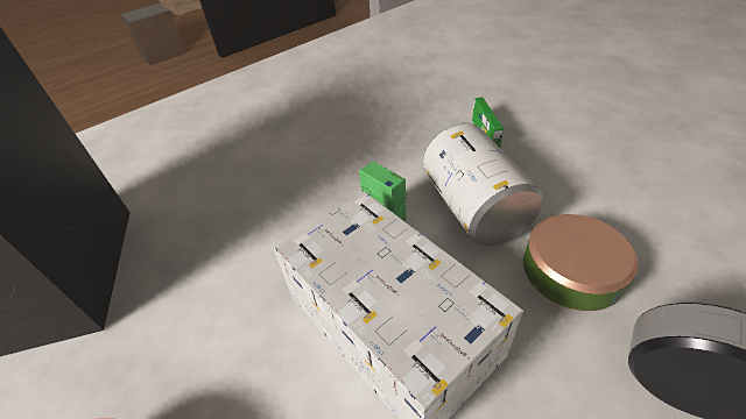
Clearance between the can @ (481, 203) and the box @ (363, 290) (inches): 2.2
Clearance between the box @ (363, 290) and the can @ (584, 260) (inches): 2.6
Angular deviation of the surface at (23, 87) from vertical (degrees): 0
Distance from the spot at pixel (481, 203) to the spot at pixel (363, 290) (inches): 5.3
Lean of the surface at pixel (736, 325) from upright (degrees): 84
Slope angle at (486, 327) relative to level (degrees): 0
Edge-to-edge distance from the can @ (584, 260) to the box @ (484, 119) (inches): 5.4
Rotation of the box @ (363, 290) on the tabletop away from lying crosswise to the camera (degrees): 49
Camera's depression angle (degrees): 45
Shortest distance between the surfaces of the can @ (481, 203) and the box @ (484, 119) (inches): 1.4
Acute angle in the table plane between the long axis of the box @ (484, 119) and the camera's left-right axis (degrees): 81
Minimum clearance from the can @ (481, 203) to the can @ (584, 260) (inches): 0.3
